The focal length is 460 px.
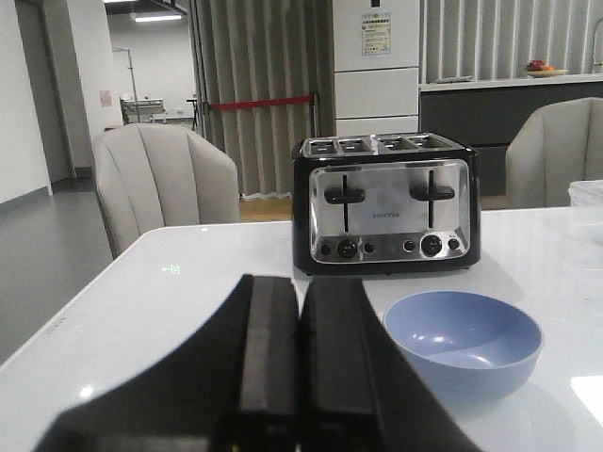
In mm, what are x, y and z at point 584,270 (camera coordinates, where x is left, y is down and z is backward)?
(-390, 91, -644)

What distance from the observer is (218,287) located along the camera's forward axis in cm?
65.4

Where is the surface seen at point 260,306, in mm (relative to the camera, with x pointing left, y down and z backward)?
(9, 22, -100)

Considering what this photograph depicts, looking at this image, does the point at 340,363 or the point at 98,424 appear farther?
the point at 340,363

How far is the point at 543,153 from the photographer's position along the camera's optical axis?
1631 millimetres

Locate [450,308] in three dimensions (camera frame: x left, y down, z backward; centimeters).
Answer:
(-15.2, 10.6, -47.5)

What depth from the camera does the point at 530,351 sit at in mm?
395

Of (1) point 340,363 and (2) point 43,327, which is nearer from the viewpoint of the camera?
(1) point 340,363

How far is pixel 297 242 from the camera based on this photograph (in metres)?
0.653

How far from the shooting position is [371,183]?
2.031ft

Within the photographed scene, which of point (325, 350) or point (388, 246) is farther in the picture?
point (388, 246)

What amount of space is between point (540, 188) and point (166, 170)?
1297 millimetres

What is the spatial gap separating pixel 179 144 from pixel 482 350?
1315 millimetres

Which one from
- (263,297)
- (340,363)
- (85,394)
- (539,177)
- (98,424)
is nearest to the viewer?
(98,424)

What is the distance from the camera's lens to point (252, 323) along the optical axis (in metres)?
0.093

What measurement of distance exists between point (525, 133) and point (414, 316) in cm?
137.8

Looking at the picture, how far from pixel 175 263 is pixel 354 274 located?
30.0 centimetres

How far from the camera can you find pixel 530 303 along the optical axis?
56.2 cm

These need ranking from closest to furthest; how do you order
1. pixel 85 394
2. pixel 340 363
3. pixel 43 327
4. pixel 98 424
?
pixel 98 424 < pixel 340 363 < pixel 85 394 < pixel 43 327

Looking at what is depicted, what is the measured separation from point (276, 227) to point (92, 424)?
855 millimetres

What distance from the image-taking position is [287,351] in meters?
0.087

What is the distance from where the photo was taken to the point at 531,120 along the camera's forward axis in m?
1.640
